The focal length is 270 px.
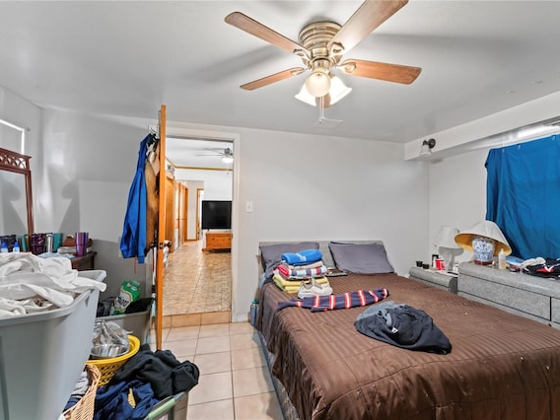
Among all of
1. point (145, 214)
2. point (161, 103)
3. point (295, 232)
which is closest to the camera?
point (145, 214)

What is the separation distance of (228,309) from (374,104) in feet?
9.48

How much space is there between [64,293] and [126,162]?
262 cm

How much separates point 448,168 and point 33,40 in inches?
170

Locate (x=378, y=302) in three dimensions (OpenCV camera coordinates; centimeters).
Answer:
(76, 71, 204)

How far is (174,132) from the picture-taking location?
312 cm

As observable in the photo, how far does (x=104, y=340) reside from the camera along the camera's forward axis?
1482 millimetres

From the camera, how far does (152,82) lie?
2190mm

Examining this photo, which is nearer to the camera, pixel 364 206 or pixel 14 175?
pixel 14 175

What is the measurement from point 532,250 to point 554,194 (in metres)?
0.56

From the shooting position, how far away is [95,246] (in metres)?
2.97

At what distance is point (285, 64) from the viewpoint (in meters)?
1.87

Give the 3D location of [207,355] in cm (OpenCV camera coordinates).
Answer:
(-67, 136, 252)

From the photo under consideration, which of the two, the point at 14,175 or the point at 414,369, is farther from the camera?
the point at 14,175

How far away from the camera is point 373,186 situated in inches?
147

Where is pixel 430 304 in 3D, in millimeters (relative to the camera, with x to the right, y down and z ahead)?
(1136, 708, 1971)

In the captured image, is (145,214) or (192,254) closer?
(145,214)

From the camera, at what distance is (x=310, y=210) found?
3514 millimetres

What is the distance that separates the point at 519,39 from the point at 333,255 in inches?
99.0

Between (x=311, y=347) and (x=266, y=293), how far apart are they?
115 centimetres

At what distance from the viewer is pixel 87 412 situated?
98cm

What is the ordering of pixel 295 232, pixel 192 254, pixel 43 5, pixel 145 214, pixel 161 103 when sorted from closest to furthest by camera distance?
1. pixel 43 5
2. pixel 145 214
3. pixel 161 103
4. pixel 295 232
5. pixel 192 254

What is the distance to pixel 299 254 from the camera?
2.60 meters
